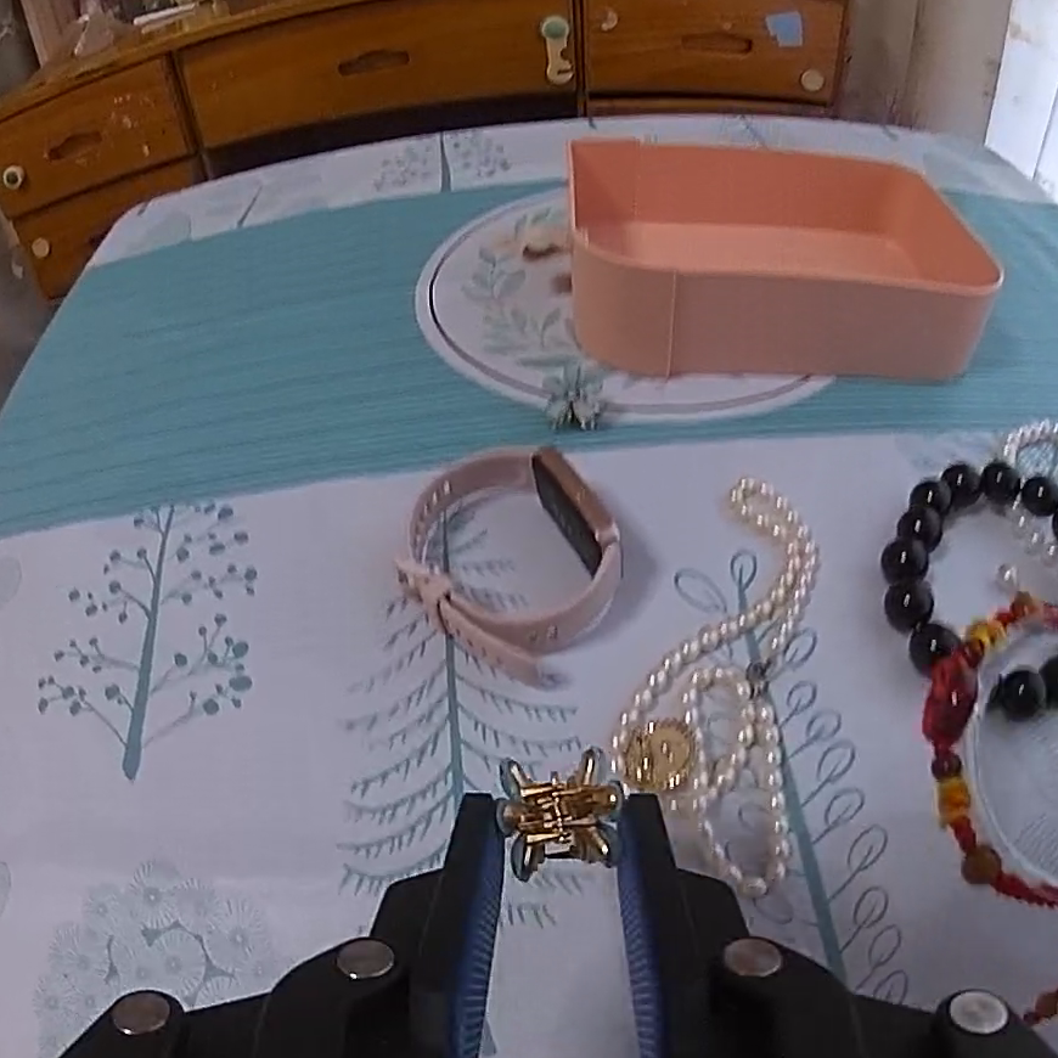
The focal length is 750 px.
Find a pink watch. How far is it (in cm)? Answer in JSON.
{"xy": [504, 640], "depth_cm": 19.9}
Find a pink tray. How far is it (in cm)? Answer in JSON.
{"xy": [658, 293], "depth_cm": 24.4}
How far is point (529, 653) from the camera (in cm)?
20.5
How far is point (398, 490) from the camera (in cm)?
24.8
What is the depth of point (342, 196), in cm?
39.0
